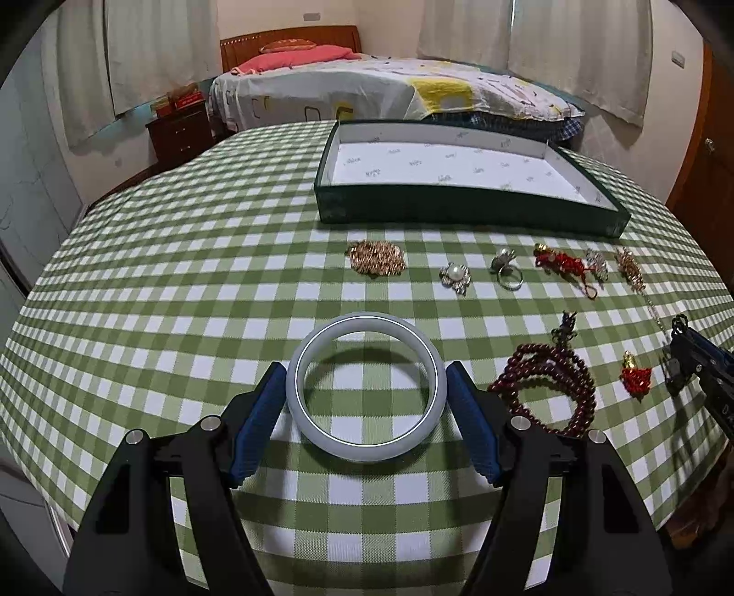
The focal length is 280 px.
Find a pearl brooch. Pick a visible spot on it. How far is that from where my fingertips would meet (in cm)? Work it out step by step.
Where the fingertips would meet: at (366, 369), depth: about 13.1 cm
Pearl brooch: at (455, 276), depth: about 17.9 cm
Forward = object depth - fingertip depth = 17.9 - 13.1 = 4.8 cm
Right of the fingertips: about 5.8 cm
Down from the fingertips: about -4.7 cm
Straight-line distance = sqrt(forward^2 + right^2 + down^2) = sqrt(4.8^2 + 5.8^2 + (-4.7)^2) = 8.9 cm
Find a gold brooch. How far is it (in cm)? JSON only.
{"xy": [377, 258], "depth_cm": 19.4}
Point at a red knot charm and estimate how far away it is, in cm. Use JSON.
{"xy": [567, 266], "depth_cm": 17.8}
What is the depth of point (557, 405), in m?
0.121
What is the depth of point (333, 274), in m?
0.187
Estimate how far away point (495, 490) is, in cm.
9.7
